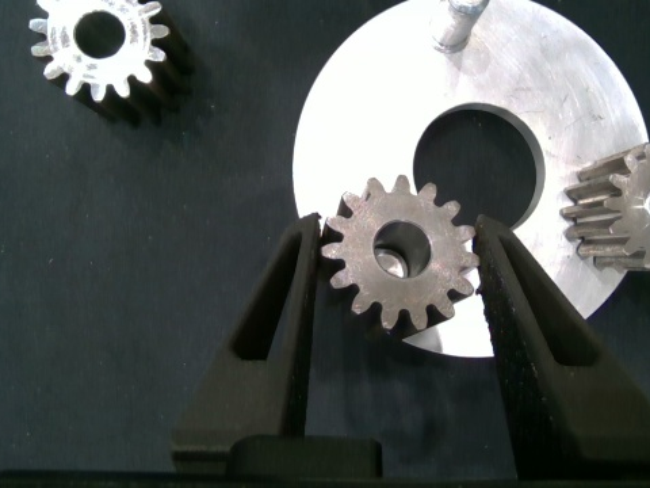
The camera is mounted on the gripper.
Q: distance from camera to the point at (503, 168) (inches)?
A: 6.5
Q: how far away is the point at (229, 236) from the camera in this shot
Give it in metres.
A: 0.163
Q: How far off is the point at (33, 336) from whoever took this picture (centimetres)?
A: 16.1
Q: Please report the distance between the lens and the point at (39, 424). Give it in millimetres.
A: 160
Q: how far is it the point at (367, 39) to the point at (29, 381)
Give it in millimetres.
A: 169
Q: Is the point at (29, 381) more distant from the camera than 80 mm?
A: Yes
